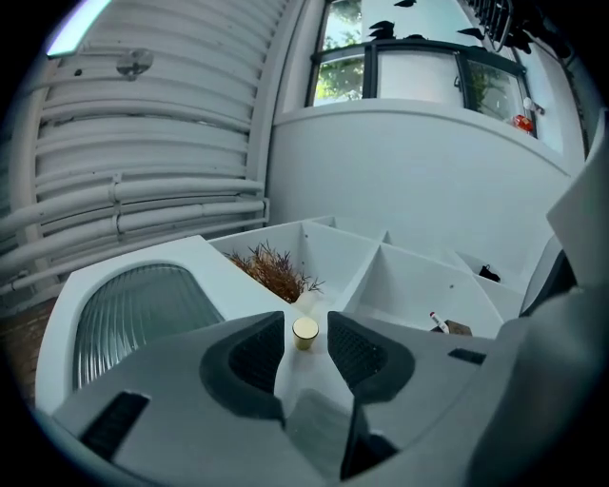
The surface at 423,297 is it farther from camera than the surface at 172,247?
Yes.
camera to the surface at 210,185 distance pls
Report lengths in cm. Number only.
75.1
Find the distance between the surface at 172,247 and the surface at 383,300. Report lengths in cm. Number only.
60.5
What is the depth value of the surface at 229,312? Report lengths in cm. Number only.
12.2
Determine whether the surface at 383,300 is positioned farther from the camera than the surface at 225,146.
No.
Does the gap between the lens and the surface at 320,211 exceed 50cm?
Yes.
